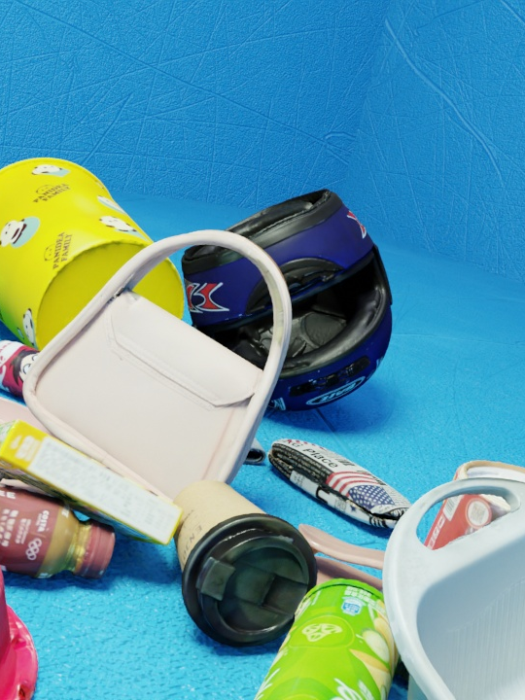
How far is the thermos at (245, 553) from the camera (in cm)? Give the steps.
Edge pixels: (226, 484), (226, 645)
Real size across the line of sight: about 11.5 cm
Size in the image = 645 - 484 = 161 px
Focal length: about 890 px
Distance from the camera = focal length * real size / size in the image = 890 * 11.5 / 161 = 63.6 cm
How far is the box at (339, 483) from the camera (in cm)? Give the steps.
Edge pixels: (271, 444), (400, 517)
Real size across the line of sight: about 14.2 cm
Size in the image = sqrt((400 - 271)^2 + (517 - 444)^2) = 148 px
Distance from the camera = focal length * real size / size in the image = 890 * 14.2 / 148 = 85.4 cm
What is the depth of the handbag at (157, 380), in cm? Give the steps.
Edge pixels: (241, 236), (107, 468)
Real size across the line of sight: about 23.0 cm
Size in the image = sqrt((241 - 107)^2 + (468 - 236)^2) = 268 px
Distance from the camera = focal length * real size / size in the image = 890 * 23.0 / 268 = 76.4 cm
